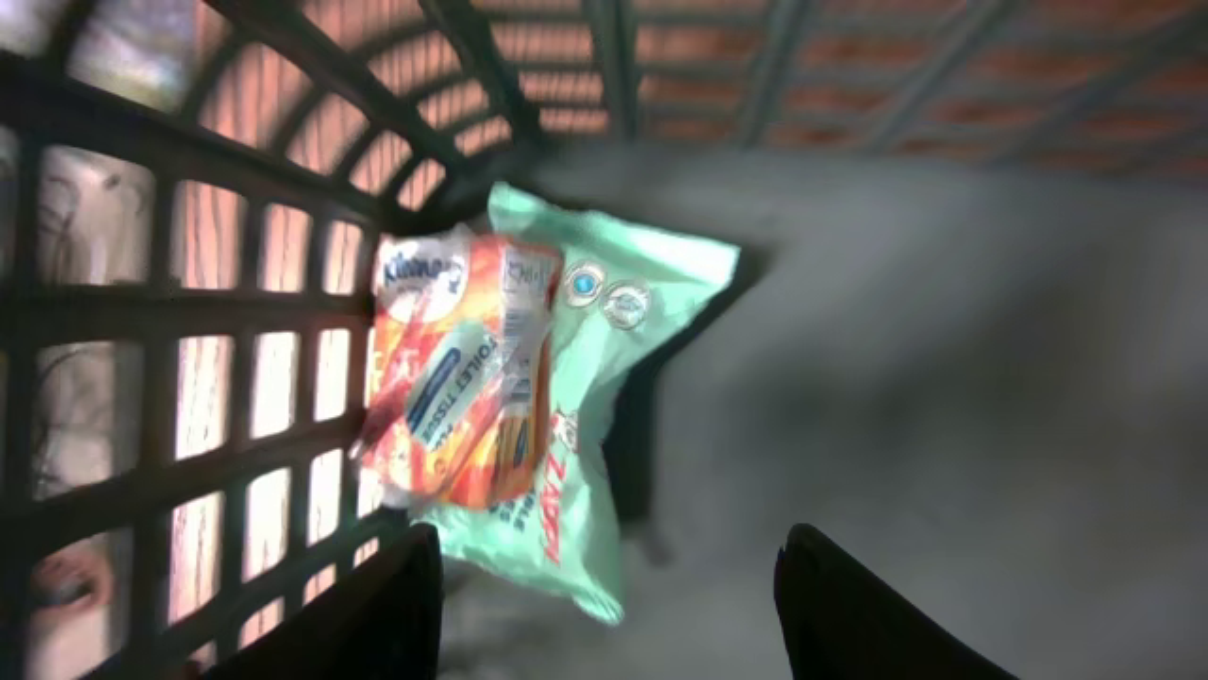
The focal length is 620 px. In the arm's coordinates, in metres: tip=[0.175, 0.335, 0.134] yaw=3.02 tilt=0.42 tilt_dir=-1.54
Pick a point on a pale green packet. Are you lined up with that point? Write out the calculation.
Pale green packet: at (644, 274)
Spot straight below the gripper: (628, 425)
Offset right in the picture ≈ 0.005 m
Offset up in the picture ≈ 0.050 m
Picture right, in the arm's axes = (cos(yaw), sin(yaw)) = (cos(3.02), sin(3.02)) = (-0.993, 0.121)
Picture up, in the arm's axes = (-sin(yaw), cos(yaw)) = (-0.121, -0.993)
Move = offset right × picture right + offset up × picture up = 0.005 × (-0.993, 0.121) + 0.050 × (-0.121, -0.993) = (-0.011, -0.049) m
Goal = tip + move = (0.175, 0.335) + (-0.011, -0.049) = (0.164, 0.286) m
Distance to move = √((-0.011)² + (-0.049)²) = 0.050 m
Lined up (within 0.02 m)? 0.050 ≥ 0.02, so no
